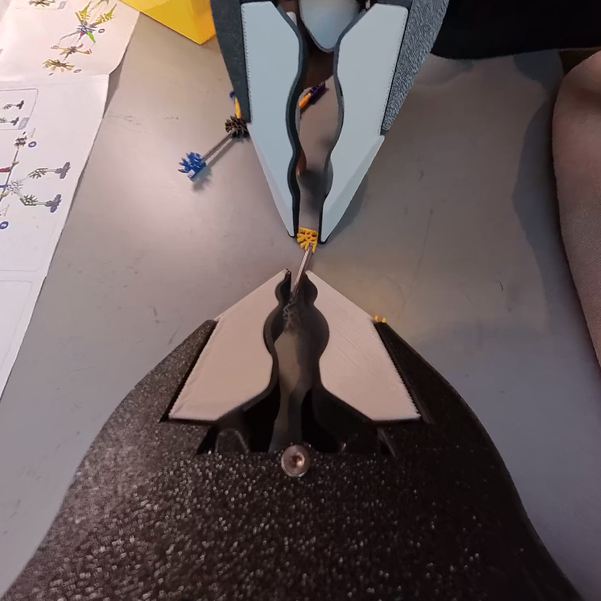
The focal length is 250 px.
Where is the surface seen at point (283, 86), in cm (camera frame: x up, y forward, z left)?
(10.0, 11.7, 0.8)

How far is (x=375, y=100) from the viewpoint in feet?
0.374

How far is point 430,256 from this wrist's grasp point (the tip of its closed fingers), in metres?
0.085

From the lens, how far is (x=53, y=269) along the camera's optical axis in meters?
0.172

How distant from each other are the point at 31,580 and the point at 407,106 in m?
0.286

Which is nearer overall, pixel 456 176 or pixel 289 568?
pixel 289 568

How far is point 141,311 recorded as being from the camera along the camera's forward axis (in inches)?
6.30

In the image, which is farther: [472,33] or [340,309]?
[472,33]

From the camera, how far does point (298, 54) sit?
0.362ft

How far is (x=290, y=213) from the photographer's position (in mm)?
152

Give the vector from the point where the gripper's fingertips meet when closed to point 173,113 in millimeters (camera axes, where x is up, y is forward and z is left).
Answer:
(143, 59, 107)

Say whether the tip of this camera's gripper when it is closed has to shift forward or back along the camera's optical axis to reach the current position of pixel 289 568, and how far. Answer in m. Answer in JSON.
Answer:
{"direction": "back", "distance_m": 0.114}

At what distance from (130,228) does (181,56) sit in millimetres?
183

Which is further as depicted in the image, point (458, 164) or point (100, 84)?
point (100, 84)

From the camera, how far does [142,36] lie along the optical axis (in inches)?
9.60

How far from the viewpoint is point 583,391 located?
13.4 centimetres

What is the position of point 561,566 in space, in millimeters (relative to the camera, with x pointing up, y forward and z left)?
(-119, 113, -117)

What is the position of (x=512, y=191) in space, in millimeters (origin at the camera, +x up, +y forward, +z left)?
(75, 173, -146)

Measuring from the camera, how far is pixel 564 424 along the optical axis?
130mm

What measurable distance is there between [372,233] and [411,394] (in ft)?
0.406

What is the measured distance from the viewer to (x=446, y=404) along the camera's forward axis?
6.8 cm

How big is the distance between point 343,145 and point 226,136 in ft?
0.383

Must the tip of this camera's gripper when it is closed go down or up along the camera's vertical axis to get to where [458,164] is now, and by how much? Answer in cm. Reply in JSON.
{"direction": "up", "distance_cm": 8.4}

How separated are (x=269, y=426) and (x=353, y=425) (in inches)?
3.23

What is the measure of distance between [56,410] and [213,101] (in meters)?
0.250

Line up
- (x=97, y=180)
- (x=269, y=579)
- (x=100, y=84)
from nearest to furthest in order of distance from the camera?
(x=269, y=579), (x=97, y=180), (x=100, y=84)

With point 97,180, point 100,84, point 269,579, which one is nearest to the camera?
point 269,579
